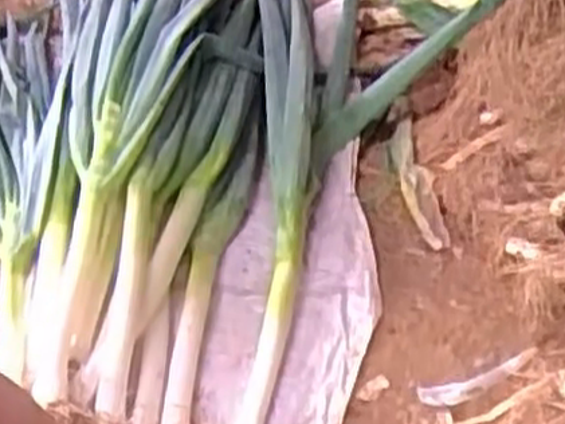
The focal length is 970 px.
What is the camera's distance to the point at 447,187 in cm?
119.4

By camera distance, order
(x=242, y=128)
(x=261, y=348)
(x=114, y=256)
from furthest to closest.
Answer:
(x=242, y=128) > (x=114, y=256) > (x=261, y=348)

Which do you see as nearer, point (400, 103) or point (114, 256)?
point (114, 256)

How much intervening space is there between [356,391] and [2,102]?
673 mm

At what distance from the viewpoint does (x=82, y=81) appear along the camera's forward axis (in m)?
1.333

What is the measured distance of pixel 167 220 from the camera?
3.799 ft

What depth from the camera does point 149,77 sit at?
124.9 cm

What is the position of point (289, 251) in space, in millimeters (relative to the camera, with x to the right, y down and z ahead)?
(8, 45, 1121)

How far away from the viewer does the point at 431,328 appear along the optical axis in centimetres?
106.7

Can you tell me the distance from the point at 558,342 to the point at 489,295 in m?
0.095

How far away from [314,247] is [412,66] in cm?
27.7

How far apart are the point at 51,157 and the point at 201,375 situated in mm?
382

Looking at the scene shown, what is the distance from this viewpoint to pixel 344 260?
1.131m

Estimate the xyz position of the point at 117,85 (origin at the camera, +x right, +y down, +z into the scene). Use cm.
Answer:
(-21.9, -16.9, 128.9)

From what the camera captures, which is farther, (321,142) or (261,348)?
(321,142)

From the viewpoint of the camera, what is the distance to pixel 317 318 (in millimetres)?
1095

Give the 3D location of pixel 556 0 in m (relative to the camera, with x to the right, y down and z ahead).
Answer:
(0.328, -0.253, 1.164)

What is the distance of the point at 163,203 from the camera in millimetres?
1160

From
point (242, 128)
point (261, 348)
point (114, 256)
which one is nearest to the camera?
point (261, 348)

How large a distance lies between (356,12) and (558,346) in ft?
1.914

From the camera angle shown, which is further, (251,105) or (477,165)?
(251,105)

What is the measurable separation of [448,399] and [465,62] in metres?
0.473

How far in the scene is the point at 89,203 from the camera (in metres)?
1.153
